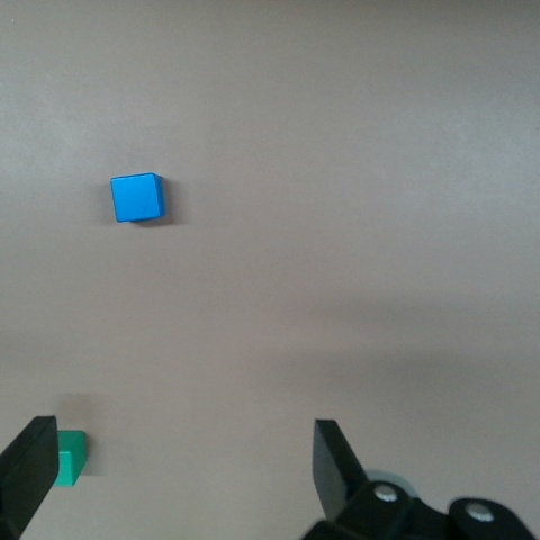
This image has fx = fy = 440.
Grasp planning: width of the blue block at (137, 194)? Write numbers in words. five centimetres
